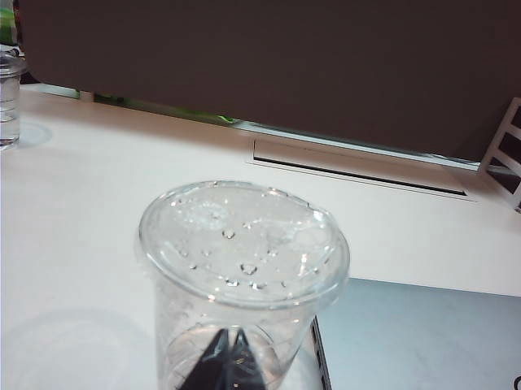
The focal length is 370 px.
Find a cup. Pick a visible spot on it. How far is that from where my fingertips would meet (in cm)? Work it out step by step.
Where the fingertips would meet: pixel (231, 343), depth ≈ 9.5 cm
Cup: pixel (11, 65), depth ≈ 43.3 cm
Forward = object depth − fingertip depth = 43.3 − 9.5 = 33.8 cm
Right of the fingertips ≈ -29.1 cm
Down from the fingertips ≈ -19.1 cm
Straight-line distance = √(forward² + right² + down²) = √(33.8² + (-29.1)² + (-19.1)²) = 48.5 cm
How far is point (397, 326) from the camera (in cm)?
30.5
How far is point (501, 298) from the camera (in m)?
0.366
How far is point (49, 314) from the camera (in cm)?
27.5
